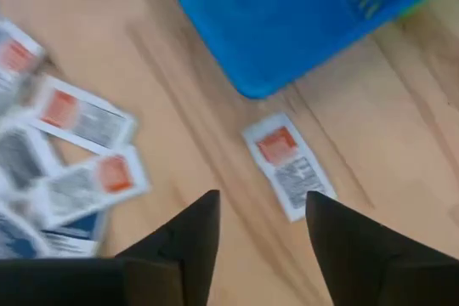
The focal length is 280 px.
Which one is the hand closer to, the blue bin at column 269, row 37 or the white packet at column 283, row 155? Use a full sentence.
Of the white packet at column 283, row 155 and the blue bin, the fingertips are closer to the white packet.
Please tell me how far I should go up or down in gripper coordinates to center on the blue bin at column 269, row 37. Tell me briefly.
The gripper should go 6.3cm up.
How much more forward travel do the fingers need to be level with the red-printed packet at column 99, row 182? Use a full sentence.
Along the gripper's pointing direction, the red-printed packet at column 99, row 182 lies ahead of the fingertips by 5.1cm.
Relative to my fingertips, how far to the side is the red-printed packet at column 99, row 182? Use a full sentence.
The arm's lateral step to align the jaws with the red-printed packet at column 99, row 182 is 9.2cm left.
